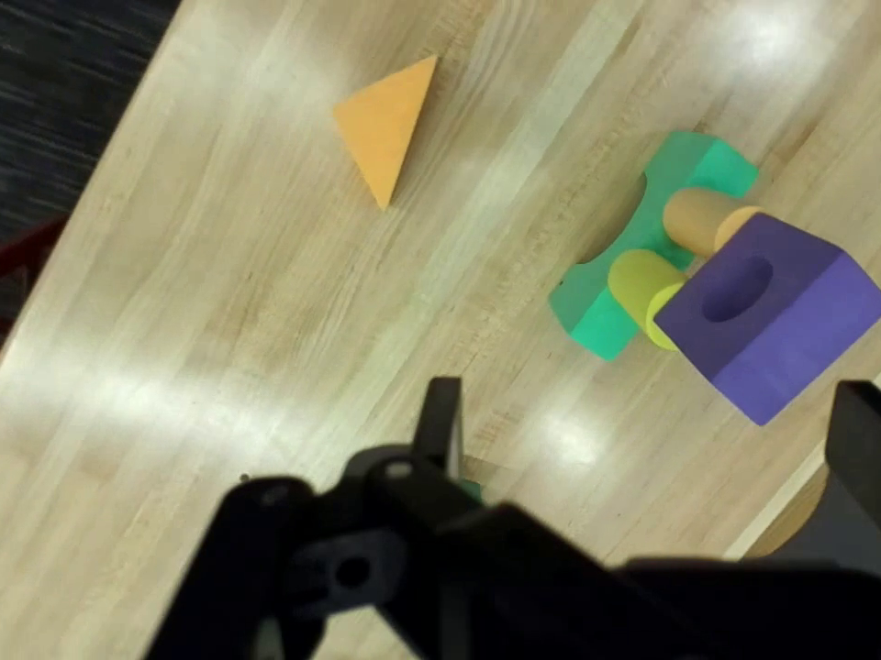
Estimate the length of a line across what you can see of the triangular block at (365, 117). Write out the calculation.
Real size: about 4.8 cm
Opposite edges: (335, 107), (413, 133)
Apparent size = sqrt((413 - 335)^2 + (133 - 107)^2) = 82 px
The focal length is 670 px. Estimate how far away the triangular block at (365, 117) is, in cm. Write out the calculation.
Distance = focal length * real size / apparent size = 670 * 4.8 / 82 = 39.2 cm
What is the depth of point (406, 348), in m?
0.503
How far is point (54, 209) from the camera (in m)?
1.332
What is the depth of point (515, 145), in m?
0.465
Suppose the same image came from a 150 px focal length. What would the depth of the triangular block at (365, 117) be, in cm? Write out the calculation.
Distance = focal length * real size / apparent size = 150 * 4.8 / 82 = 8.8 cm
